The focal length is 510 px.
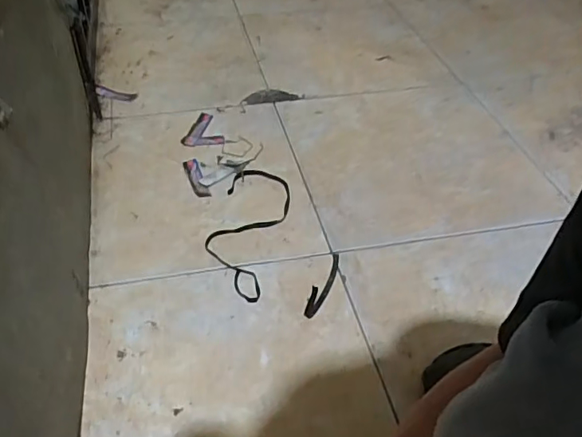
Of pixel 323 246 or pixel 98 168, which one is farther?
pixel 98 168

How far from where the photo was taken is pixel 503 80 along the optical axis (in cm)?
115.3

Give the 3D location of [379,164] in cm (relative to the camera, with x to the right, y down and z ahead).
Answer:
(14.9, -9.2, 89.5)

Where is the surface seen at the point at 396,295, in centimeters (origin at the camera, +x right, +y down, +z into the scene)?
(14.1, 10.4, 70.7)

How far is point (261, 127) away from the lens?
0.944 metres

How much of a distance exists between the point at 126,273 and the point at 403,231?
0.410 meters

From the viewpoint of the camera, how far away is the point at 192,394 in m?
0.580

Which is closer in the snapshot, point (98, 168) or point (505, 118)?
point (98, 168)

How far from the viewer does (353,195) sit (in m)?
0.835

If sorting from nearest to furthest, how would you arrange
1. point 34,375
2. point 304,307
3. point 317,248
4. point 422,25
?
point 34,375 → point 304,307 → point 317,248 → point 422,25

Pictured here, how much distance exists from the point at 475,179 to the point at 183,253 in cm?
49.7

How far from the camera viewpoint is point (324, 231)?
776 mm

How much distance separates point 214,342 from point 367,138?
1.649 ft

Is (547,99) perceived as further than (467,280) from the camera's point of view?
Yes

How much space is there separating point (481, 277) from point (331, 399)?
0.285m

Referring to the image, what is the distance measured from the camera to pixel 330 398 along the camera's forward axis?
59.1cm

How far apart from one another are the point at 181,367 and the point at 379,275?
0.302 m

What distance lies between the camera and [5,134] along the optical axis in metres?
0.417

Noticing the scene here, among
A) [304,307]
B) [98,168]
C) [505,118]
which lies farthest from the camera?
[505,118]

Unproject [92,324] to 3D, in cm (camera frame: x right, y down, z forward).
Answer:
(-25.5, 13.6, 63.9)

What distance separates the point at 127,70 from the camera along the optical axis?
1.061 metres

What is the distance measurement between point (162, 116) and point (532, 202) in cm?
65.1

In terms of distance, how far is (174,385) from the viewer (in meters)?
0.586
